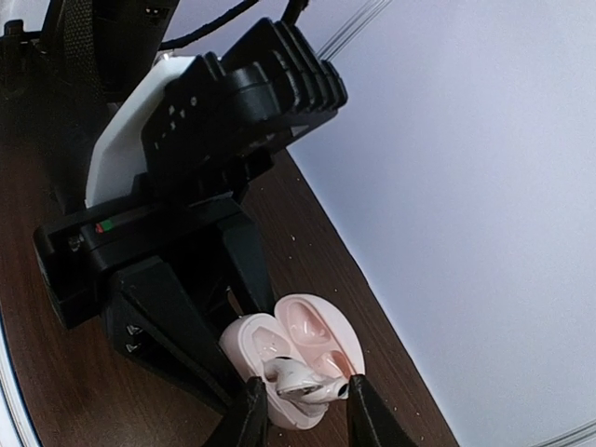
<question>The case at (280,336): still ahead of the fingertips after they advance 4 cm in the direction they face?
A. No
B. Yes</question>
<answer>A</answer>
